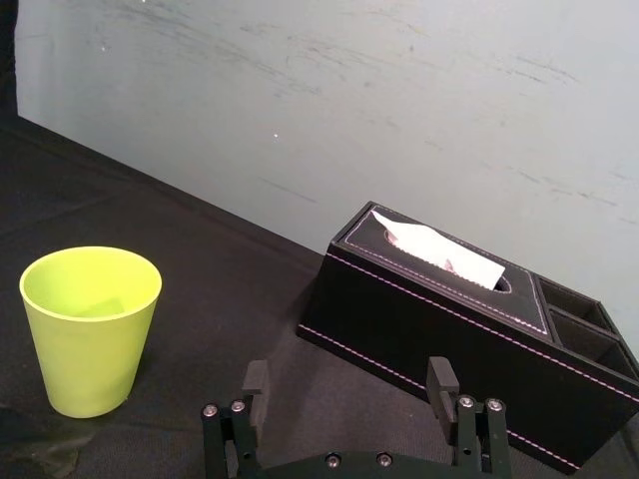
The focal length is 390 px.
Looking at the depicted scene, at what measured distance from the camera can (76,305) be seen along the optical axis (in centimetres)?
22.3

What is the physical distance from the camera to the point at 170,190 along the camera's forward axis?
492mm

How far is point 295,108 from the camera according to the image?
68.4 centimetres

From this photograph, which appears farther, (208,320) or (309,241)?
(309,241)

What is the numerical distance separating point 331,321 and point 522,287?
0.17 m

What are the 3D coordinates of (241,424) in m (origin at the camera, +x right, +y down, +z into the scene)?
(-0.030, 0.066, 0.145)

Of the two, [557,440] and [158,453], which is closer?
[158,453]

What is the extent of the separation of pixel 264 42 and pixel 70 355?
621 mm

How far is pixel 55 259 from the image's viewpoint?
0.21 meters

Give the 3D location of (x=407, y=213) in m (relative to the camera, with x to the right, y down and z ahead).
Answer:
(0.146, -0.057, 0.681)

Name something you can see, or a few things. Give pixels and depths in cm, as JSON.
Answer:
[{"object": "yellow-green cup", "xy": [90, 330], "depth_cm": 17.9}, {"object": "tissue box", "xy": [439, 320], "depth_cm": 28.6}]

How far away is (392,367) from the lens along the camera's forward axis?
315mm

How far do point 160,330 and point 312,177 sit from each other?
473 millimetres

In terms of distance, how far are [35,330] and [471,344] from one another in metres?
0.27

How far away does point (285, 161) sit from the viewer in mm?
723

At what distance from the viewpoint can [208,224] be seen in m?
0.45

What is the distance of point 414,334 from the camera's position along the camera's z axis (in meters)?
0.30

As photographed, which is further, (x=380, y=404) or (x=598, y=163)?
(x=598, y=163)
